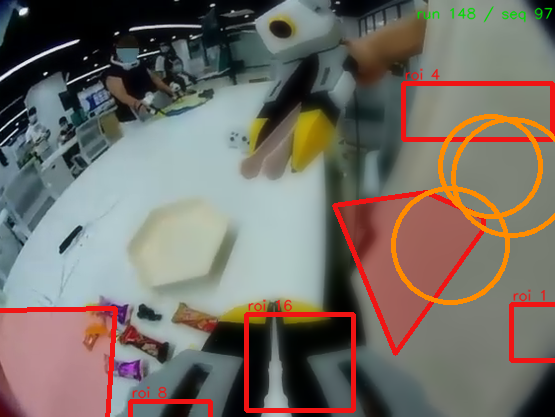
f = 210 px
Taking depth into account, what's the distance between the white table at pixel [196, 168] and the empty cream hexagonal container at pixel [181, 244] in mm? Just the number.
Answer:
288
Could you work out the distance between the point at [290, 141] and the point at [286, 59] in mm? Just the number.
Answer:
118
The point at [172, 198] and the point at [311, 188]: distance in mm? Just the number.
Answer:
340
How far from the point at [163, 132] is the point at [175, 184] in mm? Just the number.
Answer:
559
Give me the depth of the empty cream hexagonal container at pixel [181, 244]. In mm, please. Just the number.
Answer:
364
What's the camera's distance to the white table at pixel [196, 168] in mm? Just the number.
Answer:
574
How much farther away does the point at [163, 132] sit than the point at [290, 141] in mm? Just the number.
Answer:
728
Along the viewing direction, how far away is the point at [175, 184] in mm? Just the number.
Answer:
521
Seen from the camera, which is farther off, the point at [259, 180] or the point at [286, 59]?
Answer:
point at [259, 180]
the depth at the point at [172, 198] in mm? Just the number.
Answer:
479
